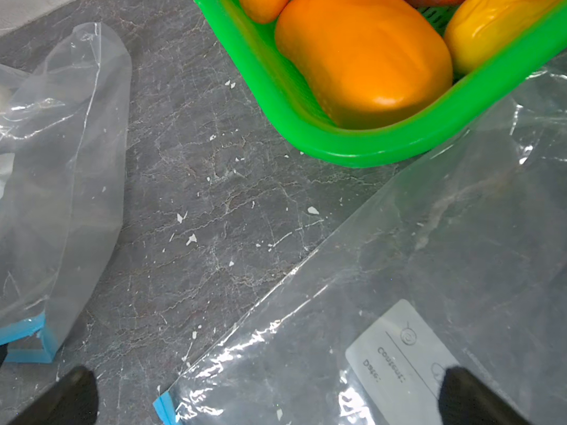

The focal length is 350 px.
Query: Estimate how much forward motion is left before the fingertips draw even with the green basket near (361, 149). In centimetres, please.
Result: 9.4 cm
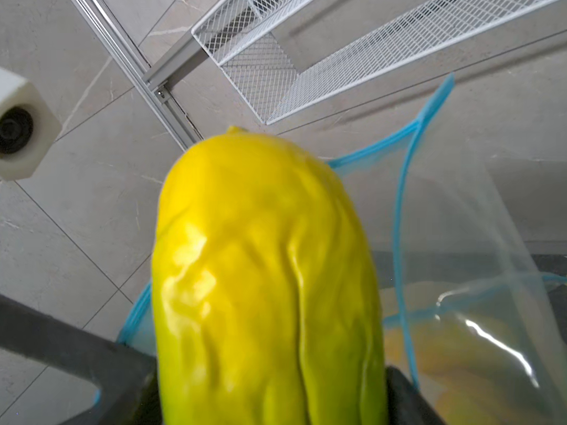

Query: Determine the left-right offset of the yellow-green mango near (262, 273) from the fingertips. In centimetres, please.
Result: 0.3 cm left
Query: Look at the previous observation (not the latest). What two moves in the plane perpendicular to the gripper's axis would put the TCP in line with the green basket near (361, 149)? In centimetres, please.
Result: 4.0 cm right, 2.5 cm up
